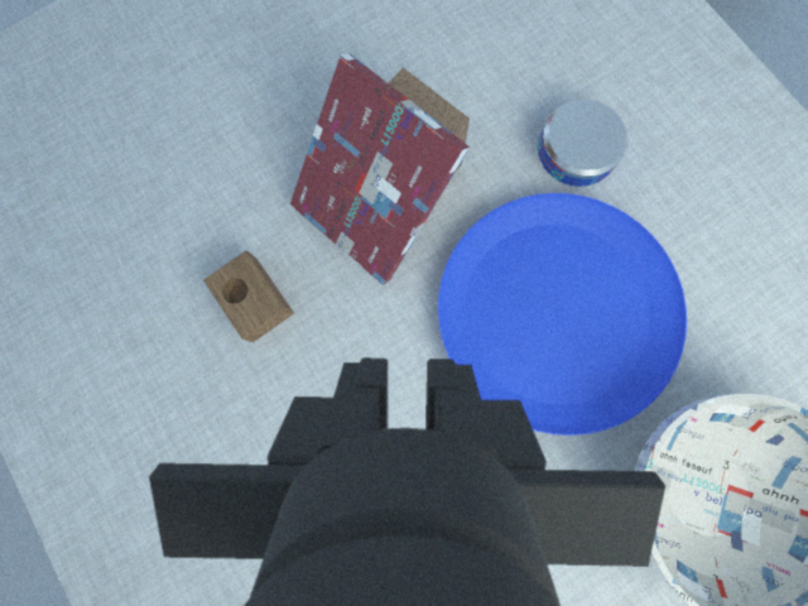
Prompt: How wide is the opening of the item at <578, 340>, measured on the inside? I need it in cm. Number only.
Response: 23.8

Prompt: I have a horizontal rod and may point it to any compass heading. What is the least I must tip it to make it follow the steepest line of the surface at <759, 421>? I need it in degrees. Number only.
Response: 54

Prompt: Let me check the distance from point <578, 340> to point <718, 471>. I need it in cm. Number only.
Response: 17.4

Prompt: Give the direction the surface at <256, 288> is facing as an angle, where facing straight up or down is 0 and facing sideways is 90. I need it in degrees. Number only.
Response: 0

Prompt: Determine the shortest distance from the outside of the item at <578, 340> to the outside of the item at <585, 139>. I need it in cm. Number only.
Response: 1.6

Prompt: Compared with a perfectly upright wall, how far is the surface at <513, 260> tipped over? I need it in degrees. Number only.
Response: 90

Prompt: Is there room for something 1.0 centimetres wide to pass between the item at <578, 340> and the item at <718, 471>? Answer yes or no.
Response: yes

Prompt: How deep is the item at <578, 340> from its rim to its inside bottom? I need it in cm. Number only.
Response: 1.8

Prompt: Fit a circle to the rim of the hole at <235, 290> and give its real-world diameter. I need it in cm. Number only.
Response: 2.6

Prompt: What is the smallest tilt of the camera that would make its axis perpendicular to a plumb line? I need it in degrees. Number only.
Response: 79

